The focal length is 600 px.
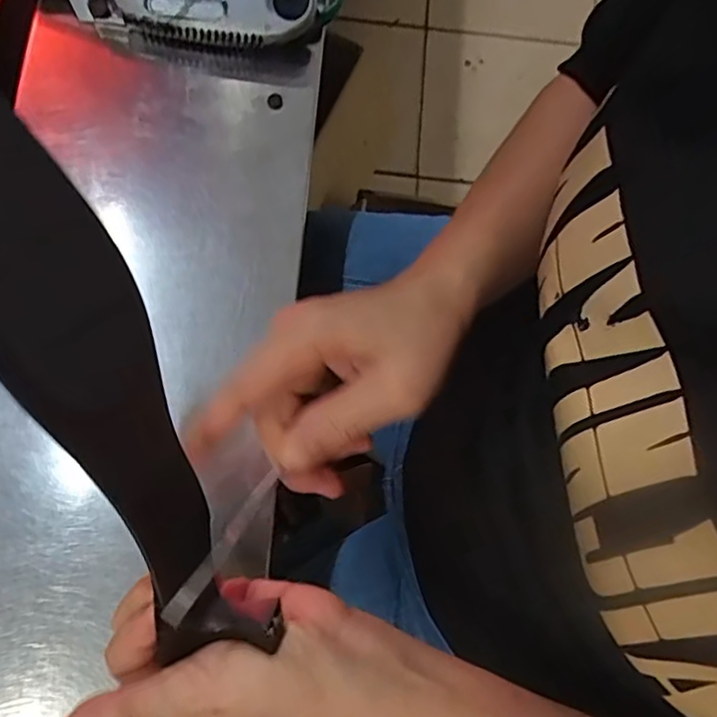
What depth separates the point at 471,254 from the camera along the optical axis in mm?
312

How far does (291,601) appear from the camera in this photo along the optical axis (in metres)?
0.255

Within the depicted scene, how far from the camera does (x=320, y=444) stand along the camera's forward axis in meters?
0.256

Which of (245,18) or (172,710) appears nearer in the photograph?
(172,710)

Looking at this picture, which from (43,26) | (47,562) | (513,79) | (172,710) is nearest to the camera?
(172,710)

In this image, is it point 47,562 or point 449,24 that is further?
point 449,24

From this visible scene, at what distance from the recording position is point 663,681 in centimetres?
21.5

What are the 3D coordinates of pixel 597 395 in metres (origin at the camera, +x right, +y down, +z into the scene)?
(0.089, 0.016, 0.247)

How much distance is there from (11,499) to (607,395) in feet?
0.977

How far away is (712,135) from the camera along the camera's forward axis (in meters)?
0.230

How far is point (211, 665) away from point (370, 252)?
1.175ft

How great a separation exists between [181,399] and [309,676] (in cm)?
17.8

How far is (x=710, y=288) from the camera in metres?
0.220

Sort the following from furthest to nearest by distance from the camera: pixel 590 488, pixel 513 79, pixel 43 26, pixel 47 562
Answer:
pixel 513 79, pixel 43 26, pixel 47 562, pixel 590 488

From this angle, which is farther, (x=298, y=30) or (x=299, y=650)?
(x=298, y=30)

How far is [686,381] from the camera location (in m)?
0.221

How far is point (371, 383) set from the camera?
10.37 inches

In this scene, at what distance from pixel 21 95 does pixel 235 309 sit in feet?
0.675

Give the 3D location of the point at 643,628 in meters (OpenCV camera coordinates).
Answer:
(0.097, 0.094, 0.213)

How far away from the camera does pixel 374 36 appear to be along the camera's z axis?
1.558 metres

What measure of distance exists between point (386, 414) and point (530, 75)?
1587mm

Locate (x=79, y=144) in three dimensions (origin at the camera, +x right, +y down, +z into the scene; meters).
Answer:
(-0.183, -0.137, 0.395)

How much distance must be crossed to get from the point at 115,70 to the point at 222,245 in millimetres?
157
